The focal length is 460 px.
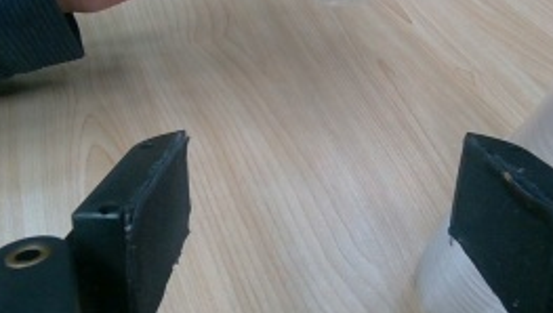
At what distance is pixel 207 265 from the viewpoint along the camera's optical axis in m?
0.252

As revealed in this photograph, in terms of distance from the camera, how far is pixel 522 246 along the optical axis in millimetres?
79

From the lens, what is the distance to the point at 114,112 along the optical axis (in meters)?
0.319

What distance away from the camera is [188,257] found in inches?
10.03

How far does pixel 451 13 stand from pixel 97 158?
326 mm

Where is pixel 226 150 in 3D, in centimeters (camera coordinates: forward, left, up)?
(30.2, 3.3, 0.4)

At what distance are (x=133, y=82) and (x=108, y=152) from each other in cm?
6.6

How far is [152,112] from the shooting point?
12.59 inches

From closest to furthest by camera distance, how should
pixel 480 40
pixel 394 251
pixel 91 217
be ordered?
pixel 91 217 < pixel 394 251 < pixel 480 40

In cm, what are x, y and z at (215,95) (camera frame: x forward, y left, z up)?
(33.3, 4.5, 4.5)

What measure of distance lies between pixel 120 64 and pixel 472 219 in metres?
0.311

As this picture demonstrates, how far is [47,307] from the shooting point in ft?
0.188

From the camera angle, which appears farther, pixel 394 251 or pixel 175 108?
pixel 175 108

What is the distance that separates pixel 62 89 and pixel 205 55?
10.8cm

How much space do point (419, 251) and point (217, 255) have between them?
11.5cm

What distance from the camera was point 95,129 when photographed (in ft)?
1.013

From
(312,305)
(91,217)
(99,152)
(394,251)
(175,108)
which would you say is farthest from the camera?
(175,108)

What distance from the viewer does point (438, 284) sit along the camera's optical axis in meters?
0.219

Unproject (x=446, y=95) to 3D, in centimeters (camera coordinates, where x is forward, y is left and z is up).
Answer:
(34.4, -12.9, 4.6)

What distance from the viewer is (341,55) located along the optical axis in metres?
0.368

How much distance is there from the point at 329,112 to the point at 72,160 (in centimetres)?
17.5

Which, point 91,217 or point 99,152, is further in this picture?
point 99,152

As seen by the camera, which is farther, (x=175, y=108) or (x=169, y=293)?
(x=175, y=108)
